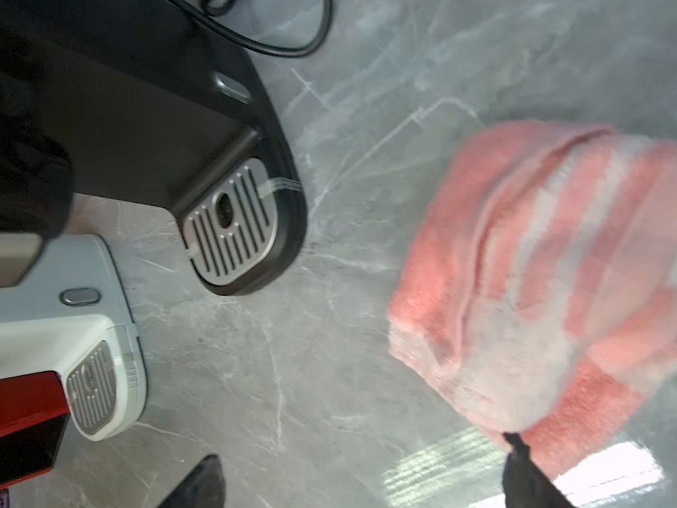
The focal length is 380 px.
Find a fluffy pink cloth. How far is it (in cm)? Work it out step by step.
Position in the image: (572, 238)
Edges: (499, 433), (616, 132)
Apparent span = √((616 − 499)² + (433 − 132)²) = 323 px
Actual span ≈ 12.9 cm
Distance from the camera = focal length × actual span ÷ apparent span = 380 × 12.9 ÷ 323 = 15.2 cm
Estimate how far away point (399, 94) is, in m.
0.253
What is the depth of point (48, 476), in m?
0.498
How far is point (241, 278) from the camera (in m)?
0.292
